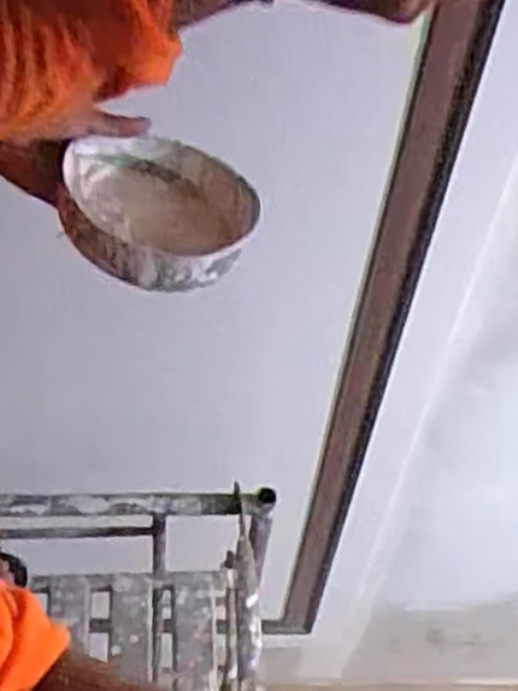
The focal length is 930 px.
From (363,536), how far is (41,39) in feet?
6.679

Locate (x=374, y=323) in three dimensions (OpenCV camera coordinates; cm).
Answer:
(26.4, -4.8, 215.3)

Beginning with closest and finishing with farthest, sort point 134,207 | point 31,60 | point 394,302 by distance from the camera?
point 31,60 → point 134,207 → point 394,302

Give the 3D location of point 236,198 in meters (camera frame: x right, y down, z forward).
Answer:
(-0.020, -0.132, 0.876)

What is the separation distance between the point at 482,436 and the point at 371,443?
0.941 ft

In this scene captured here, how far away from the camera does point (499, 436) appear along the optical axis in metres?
2.151

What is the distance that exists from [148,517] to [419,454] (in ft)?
2.870

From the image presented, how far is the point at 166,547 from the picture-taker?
5.338 feet

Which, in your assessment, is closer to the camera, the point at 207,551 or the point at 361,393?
the point at 207,551

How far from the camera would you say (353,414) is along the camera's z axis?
227.1cm

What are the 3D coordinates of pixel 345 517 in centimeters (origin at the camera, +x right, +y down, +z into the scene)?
(22.7, 45.2, 242.0)

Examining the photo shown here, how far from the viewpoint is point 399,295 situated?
211.6 cm

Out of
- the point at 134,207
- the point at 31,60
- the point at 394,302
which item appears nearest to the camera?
the point at 31,60

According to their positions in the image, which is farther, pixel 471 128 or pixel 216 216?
pixel 471 128

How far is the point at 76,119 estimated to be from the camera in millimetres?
833

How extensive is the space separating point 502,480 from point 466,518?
156mm

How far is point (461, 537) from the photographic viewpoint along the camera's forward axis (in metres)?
2.340

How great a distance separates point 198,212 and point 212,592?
0.795 metres

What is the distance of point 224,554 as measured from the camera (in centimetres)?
162.0

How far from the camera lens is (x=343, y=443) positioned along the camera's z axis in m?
2.280

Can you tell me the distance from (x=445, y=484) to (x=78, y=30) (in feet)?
6.306

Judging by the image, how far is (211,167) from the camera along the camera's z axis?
2.908ft

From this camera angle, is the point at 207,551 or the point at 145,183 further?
the point at 207,551
